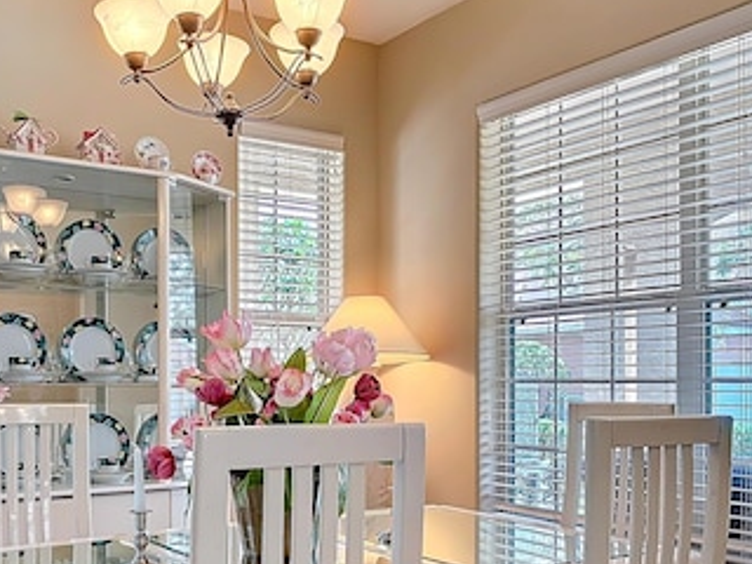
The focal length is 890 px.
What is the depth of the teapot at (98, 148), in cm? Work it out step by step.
Edge pixels: (75, 148), (120, 148)
True size ≈ 17.3 cm
Size in the image = 120 - 75 = 45 px
Distance = focal length · true size / size in the image = 890 · 17.3 / 45 = 342.2 cm
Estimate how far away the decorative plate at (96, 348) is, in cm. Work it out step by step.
Edge pixels: (58, 348), (126, 348)
True size ≈ 26.8 cm
Size in the image = 126 - 58 = 68 px
Distance = focal length · true size / size in the image = 890 · 26.8 / 68 = 350.8 cm
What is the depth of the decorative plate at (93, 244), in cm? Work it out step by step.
Edge pixels: (55, 245), (122, 245)
True size ≈ 26.5 cm
Size in the image = 122 - 55 = 67 px
Distance = focal length · true size / size in the image = 890 · 26.5 / 67 = 352.0 cm
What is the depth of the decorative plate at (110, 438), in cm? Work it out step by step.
Edge pixels: (99, 411), (99, 472)
True size ≈ 23.7 cm
Size in the image = 472 - 411 = 61 px
Distance = focal length · true size / size in the image = 890 · 23.7 / 61 = 345.8 cm
